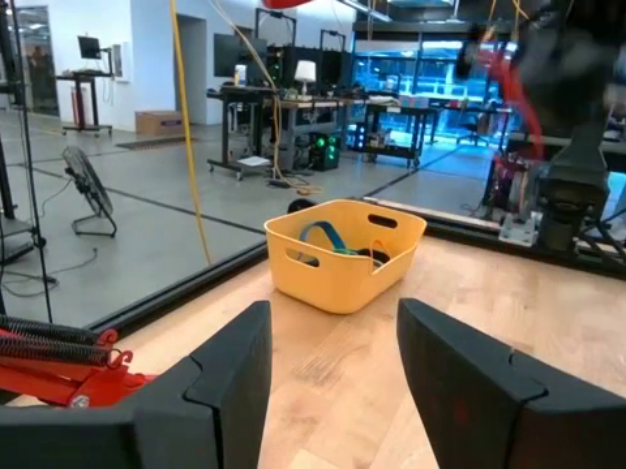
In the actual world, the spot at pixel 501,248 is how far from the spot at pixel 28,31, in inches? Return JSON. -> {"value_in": 246.8}
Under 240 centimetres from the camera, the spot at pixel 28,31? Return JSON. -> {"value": false}
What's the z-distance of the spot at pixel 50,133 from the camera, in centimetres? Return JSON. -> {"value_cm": 519.0}
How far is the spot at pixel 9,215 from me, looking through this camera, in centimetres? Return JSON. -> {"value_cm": 263.4}
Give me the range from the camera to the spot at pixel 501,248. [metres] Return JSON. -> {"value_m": 0.699}
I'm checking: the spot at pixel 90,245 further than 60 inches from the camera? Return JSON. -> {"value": true}
